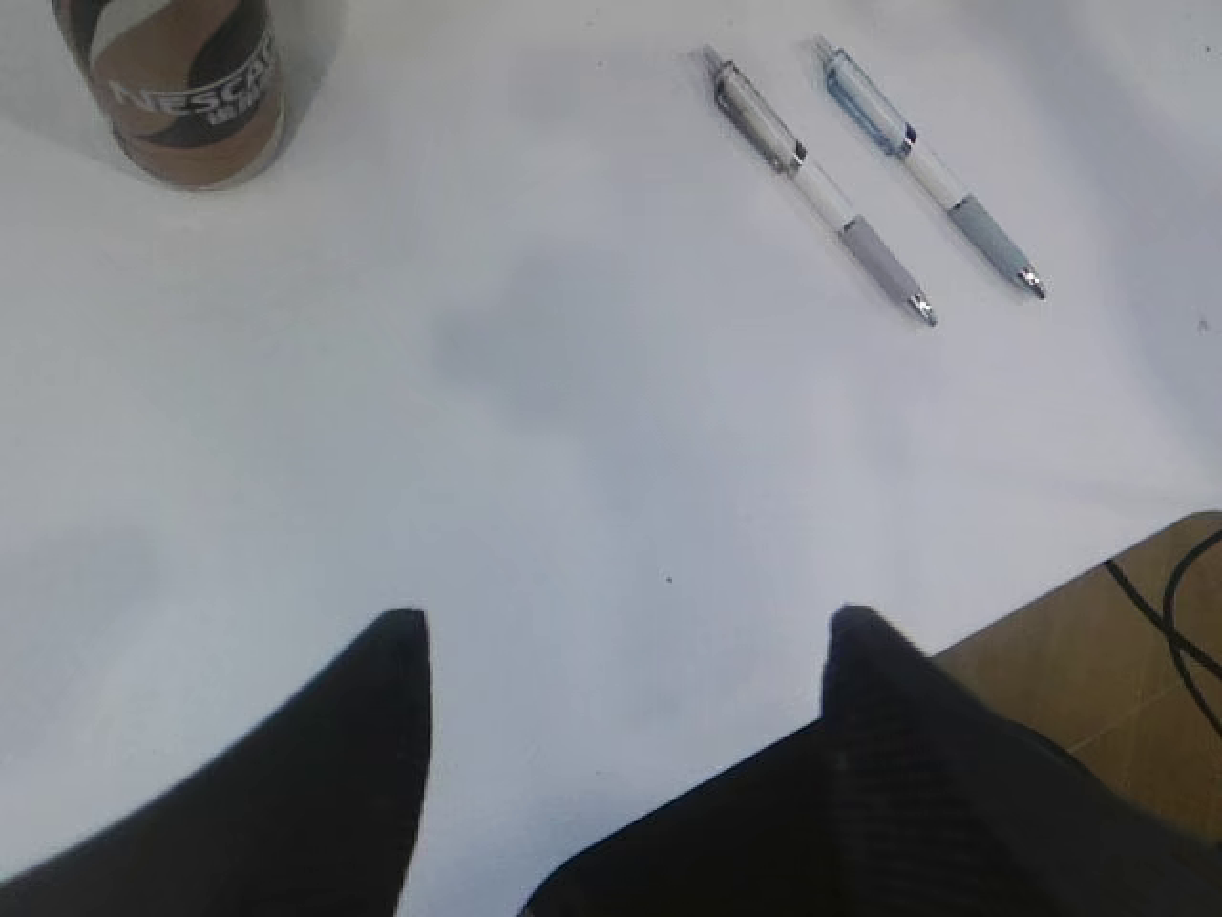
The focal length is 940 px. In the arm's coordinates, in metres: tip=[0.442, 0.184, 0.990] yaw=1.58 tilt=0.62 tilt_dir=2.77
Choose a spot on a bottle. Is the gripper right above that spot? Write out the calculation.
Bottle: at (184, 77)
Spot straight below the gripper: (458, 643)
Error right in the picture ~ -0.089 m
Error up in the picture ~ 0.156 m
Picture right, in the arm's axes = (cos(yaw), sin(yaw)) = (cos(1.58), sin(1.58)) = (-0.009, 1.000)
Picture up, in the arm's axes = (-sin(yaw), cos(yaw)) = (-1.000, -0.009)
Move = error right * picture right + error up * picture up = -0.089 * (-0.009, 1.000) + 0.156 * (-1.000, -0.009) = (-0.155, -0.090) m
New position = tip + move = (0.442, 0.184) + (-0.155, -0.090) = (0.287, 0.094) m
Length of the move = sqrt((-0.155)**2 + (-0.090)**2) = 0.179 m
Lined up (within 0.02 m)? 0.179 >= 0.02, so no
